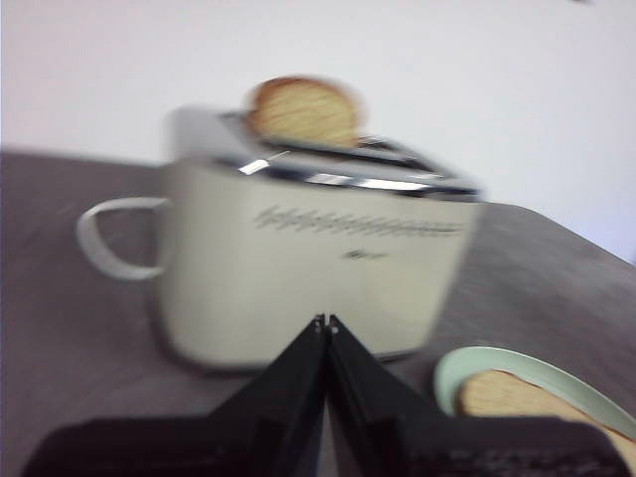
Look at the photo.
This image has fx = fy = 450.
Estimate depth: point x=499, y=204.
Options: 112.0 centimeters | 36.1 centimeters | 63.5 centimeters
112.0 centimeters

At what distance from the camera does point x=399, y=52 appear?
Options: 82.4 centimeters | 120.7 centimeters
82.4 centimeters

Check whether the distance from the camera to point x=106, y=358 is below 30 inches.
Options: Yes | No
Yes

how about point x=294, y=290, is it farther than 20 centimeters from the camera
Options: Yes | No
Yes

